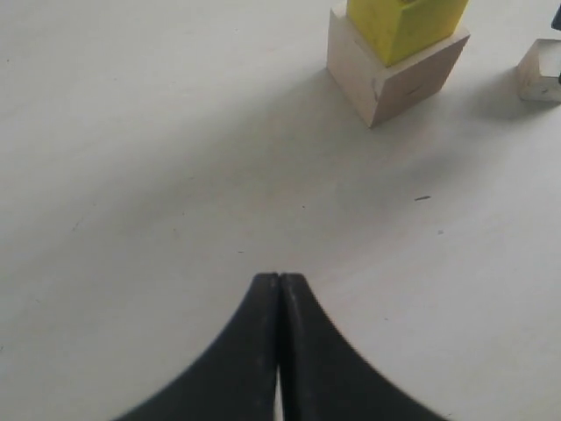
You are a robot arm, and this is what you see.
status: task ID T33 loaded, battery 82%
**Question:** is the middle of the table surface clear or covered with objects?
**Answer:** Clear, just a few marks

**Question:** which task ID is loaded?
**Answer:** T33

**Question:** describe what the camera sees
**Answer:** A pale, lightly marked surface with a couple of blocks near the top and right edges, one with a yellow block on it, and a dark pointed shape at the bottom.

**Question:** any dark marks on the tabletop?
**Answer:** Yes, a few small ones

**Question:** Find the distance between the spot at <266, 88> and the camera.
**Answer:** ~42.1 cm

